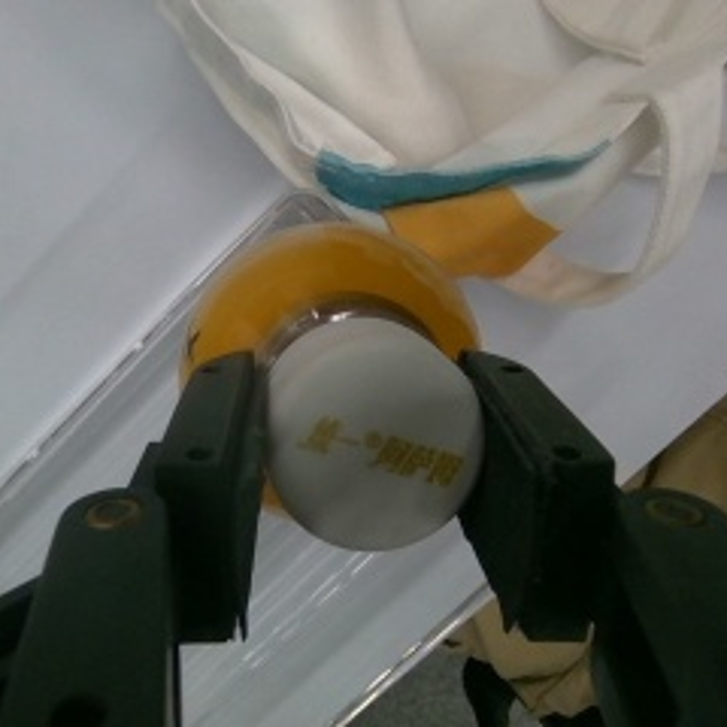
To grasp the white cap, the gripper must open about 2.9 cm.
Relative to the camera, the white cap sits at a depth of 8.8 cm.
